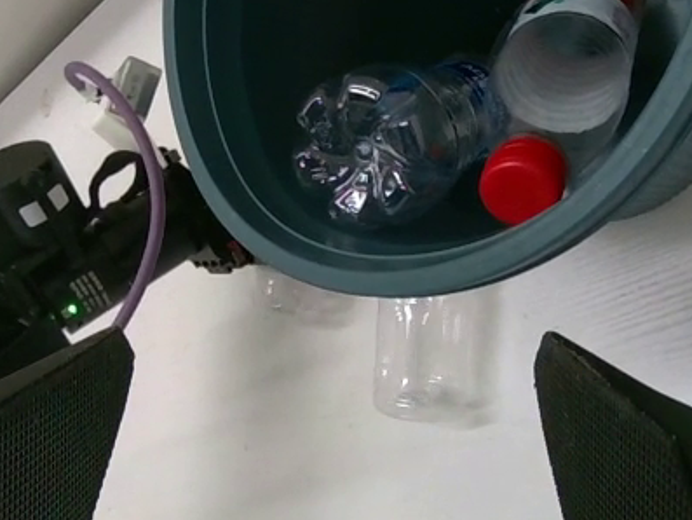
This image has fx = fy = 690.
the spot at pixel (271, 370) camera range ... 23.9in
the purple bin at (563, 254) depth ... No purple bin visible
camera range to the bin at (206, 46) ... 12.1in
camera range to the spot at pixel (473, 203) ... 11.4in
